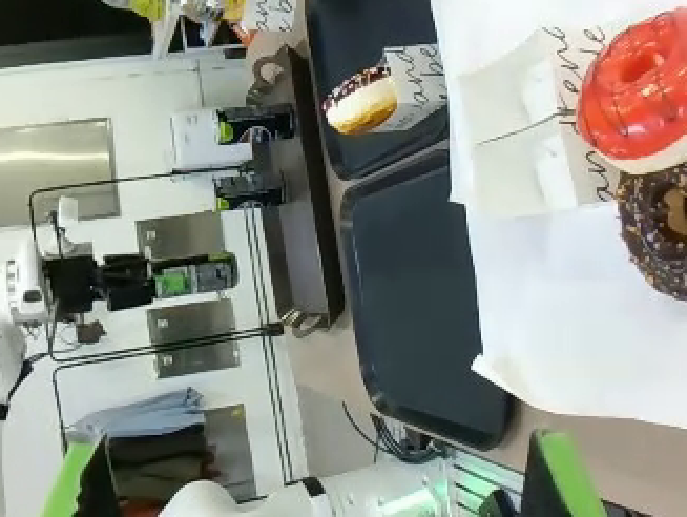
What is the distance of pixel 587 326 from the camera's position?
0.47 meters

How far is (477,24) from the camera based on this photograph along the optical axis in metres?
0.51

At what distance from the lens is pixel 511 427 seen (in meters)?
0.62

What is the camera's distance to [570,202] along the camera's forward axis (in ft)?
1.42

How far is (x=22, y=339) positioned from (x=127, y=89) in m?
2.47

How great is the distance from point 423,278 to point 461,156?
219mm

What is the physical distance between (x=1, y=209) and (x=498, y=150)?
2.93 meters

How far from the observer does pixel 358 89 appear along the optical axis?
63.3 centimetres

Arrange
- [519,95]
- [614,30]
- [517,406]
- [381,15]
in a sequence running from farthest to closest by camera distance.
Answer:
[381,15], [517,406], [519,95], [614,30]

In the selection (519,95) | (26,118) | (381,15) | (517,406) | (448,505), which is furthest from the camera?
(26,118)

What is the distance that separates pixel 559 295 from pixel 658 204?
12.7 centimetres

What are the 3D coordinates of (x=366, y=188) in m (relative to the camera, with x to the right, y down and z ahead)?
(0.026, -0.079, 0.851)

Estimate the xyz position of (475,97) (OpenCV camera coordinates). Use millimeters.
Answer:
(93, -111, 516)

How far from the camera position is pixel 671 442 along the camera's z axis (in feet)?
1.47

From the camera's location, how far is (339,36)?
2.837 feet

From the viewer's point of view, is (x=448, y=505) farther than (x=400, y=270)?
Yes

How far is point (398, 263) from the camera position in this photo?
2.624 feet

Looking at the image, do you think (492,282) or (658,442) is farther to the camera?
(492,282)

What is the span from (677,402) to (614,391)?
50 millimetres

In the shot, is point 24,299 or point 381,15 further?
point 24,299

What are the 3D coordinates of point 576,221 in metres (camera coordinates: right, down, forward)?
(0.149, -0.023, 0.471)

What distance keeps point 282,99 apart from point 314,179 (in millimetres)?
171

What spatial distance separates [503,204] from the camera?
50.5 cm
